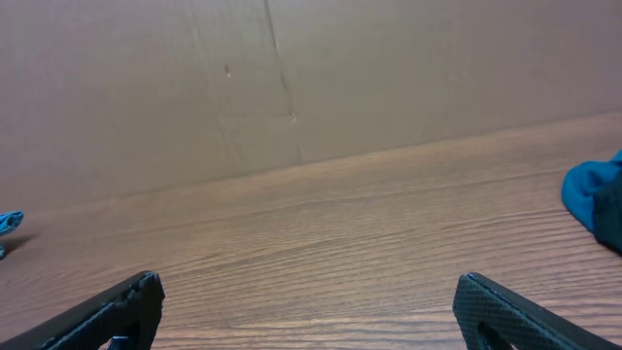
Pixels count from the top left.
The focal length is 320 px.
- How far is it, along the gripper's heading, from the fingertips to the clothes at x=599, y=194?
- 8.6 in
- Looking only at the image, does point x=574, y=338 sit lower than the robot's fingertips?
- yes
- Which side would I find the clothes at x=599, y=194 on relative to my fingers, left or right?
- right
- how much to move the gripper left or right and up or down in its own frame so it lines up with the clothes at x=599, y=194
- right 11.9 in and down 3.3 in
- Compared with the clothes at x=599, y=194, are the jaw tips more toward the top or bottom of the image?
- bottom
